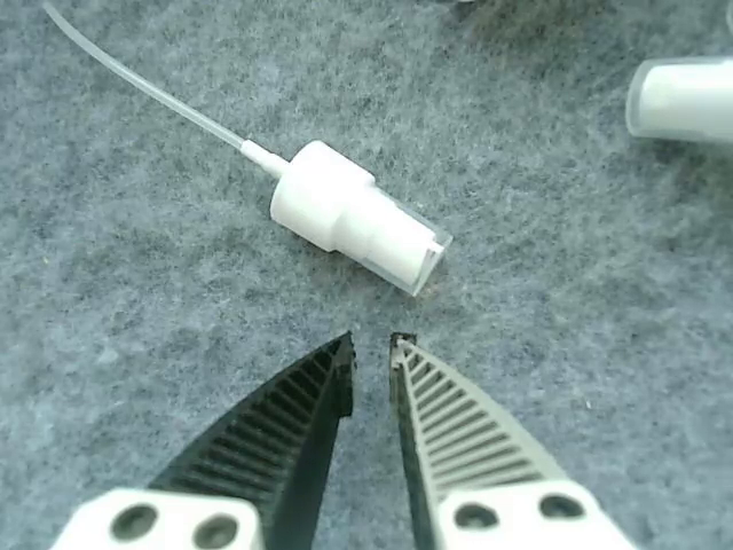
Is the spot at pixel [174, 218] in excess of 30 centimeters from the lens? no
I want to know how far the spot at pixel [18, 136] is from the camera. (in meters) Close to 0.162 meters.
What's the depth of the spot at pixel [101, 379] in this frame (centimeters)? That's 15.1 centimeters.
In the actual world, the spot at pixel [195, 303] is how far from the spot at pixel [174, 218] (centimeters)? Close to 2.6 centimeters.
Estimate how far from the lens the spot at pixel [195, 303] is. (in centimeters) The camera is 14.7 centimeters from the spot at pixel [195, 303].
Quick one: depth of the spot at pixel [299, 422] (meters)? About 0.101 meters.
